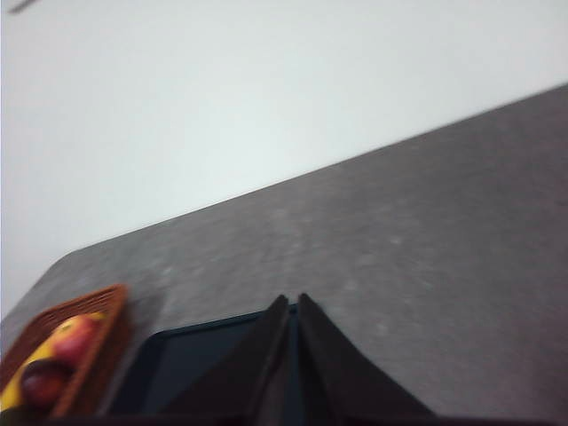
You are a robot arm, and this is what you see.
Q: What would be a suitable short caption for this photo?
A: A dark tray and a brown container of fruit-like items sit on a grey surface near a robot gripper.
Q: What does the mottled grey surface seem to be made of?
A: It looks like stone or a stone-effect laminate.
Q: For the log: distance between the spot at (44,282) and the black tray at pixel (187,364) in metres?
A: 0.595
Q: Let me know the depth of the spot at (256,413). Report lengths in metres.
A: 0.072
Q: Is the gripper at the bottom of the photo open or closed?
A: Closed or nearly closed
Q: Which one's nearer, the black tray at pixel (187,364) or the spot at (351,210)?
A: black tray at pixel (187,364)
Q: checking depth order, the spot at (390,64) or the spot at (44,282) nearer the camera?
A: spot at (390,64)
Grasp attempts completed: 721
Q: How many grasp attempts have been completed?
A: 721 grasp attempts have been completed.
